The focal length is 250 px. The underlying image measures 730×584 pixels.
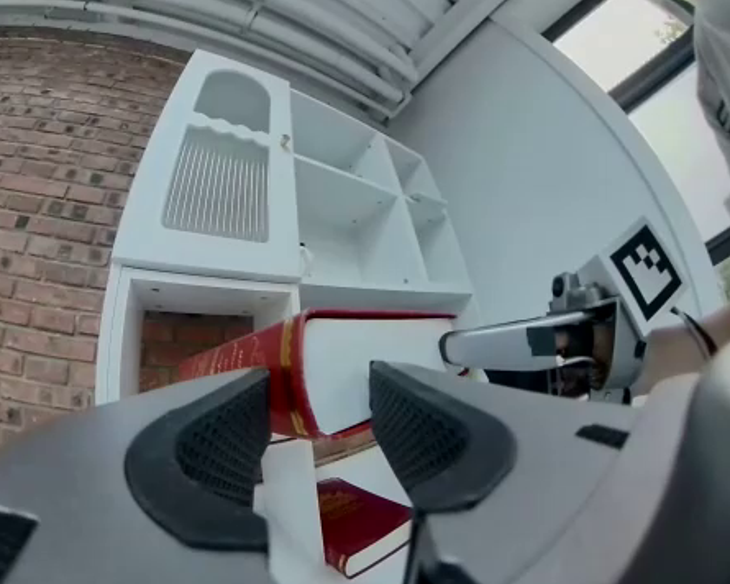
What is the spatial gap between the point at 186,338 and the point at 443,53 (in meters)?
2.004

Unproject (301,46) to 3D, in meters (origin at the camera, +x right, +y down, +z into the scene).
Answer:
(-0.265, -1.187, 0.818)

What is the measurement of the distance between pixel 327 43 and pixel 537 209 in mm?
1312

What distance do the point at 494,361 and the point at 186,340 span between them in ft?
2.060

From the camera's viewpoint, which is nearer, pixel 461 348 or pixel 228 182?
pixel 461 348

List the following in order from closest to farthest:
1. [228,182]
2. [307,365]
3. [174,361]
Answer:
1. [307,365]
2. [228,182]
3. [174,361]

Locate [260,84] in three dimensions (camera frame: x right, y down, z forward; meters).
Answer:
(-0.267, -0.558, 0.480)

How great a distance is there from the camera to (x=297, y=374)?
9.1 centimetres

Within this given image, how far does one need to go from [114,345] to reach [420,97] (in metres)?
1.936

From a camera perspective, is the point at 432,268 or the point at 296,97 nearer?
the point at 296,97

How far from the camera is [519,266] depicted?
100.4 cm

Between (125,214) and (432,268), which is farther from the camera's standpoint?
(432,268)

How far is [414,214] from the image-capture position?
2.911 feet

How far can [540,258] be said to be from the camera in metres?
0.942

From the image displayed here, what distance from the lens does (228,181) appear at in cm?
37.2

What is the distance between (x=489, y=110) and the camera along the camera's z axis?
41.56 inches

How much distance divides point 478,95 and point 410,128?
0.485m

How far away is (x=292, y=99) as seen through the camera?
0.603 metres

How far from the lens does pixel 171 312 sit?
1.630ft

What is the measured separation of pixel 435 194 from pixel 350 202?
0.445 metres

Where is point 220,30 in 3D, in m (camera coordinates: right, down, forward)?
(-0.646, -1.248, 0.646)

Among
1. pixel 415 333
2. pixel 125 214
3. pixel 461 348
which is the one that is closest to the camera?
pixel 415 333

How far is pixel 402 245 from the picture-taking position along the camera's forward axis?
74.8 cm
